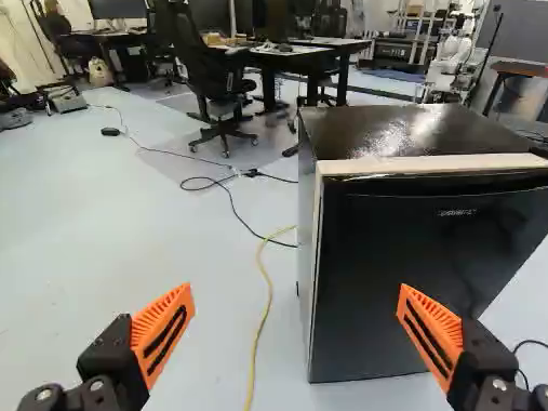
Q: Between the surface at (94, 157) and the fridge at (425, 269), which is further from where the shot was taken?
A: The surface at (94, 157) is the farther one.
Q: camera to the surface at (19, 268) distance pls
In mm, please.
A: I'd say 1399 millimetres.
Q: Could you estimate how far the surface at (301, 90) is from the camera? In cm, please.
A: Looks like 434.7 centimetres.
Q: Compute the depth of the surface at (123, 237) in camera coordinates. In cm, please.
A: That's 156.3 centimetres.
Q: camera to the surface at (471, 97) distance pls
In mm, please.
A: About 2790 millimetres from the camera.
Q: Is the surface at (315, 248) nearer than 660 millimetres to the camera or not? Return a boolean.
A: True
